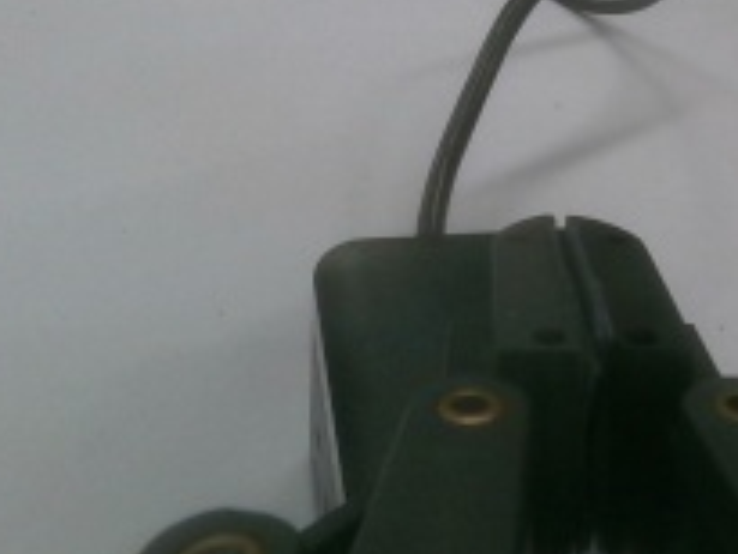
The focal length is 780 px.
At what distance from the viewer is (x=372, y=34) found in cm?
31.7

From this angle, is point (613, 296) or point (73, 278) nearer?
point (613, 296)

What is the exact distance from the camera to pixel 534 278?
95mm

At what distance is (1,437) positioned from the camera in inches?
7.52

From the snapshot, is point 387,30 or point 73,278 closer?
point 73,278

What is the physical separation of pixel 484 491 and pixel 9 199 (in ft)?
0.708

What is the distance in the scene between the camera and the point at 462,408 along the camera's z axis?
0.248 feet

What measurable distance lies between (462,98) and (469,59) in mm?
103

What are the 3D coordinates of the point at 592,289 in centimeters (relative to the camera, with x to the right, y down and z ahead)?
(2.7, 0.2, 9.0)

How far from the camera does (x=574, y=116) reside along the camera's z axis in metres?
0.284

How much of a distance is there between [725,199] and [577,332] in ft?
0.651

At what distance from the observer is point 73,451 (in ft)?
0.618

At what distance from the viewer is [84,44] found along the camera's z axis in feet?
0.985

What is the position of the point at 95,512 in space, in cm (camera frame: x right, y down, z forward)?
(-5.7, 5.0, 17.8)

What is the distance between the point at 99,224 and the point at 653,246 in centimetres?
16.5

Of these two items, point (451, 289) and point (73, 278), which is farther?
point (73, 278)

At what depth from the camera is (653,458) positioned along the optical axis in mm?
80

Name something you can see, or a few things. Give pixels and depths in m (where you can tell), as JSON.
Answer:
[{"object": "cable", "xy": [459, 131]}, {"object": "box", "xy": [387, 325], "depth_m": 0.115}]
